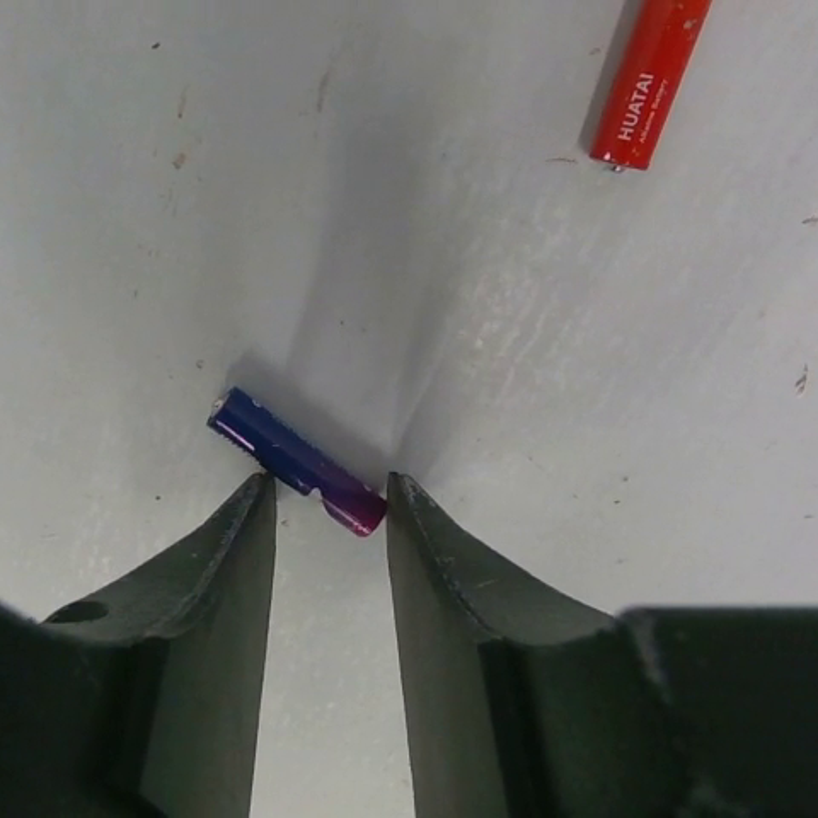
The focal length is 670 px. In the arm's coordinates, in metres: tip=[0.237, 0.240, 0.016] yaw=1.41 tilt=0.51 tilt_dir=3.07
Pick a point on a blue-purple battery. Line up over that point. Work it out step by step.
Blue-purple battery: pixel (293, 460)
Where the gripper would land: (329, 488)
Gap right in the image ≈ -0.007 m
Gap up in the image ≈ 0.009 m
Image right, in the arm's axes = (cos(yaw), sin(yaw)) = (cos(1.41), sin(1.41)) = (0.160, 0.987)
Image up, in the arm's axes = (-sin(yaw), cos(yaw)) = (-0.987, 0.160)
Move = gap right · image right + gap up · image up = -0.007 · (0.160, 0.987) + 0.009 · (-0.987, 0.160) = (-0.010, -0.005) m
Goal = tip + move = (0.237, 0.240) + (-0.010, -0.005) = (0.227, 0.235) m
Length of the move = √((-0.010)² + (-0.005)²) = 0.011 m
Already lined up (within 0.02 m)? 0.011 < 0.02, so yes
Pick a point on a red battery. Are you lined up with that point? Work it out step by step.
Red battery: pixel (650, 80)
Where the gripper would land: (329, 488)
Gap right in the image ≈ 0.054 m
Gap up in the image ≈ 0.081 m
Image right, in the arm's axes = (cos(yaw), sin(yaw)) = (cos(1.41), sin(1.41)) = (0.160, 0.987)
Image up, in the arm's axes = (-sin(yaw), cos(yaw)) = (-0.987, 0.160)
Move = gap right · image right + gap up · image up = 0.054 · (0.160, 0.987) + 0.081 · (-0.987, 0.160) = (-0.071, 0.066) m
Goal = tip + move = (0.237, 0.240) + (-0.071, 0.066) = (0.166, 0.306) m
Length of the move = √((-0.071)² + 0.066²) = 0.097 m
Lined up (within 0.02 m)? 0.097 ≥ 0.02, so no
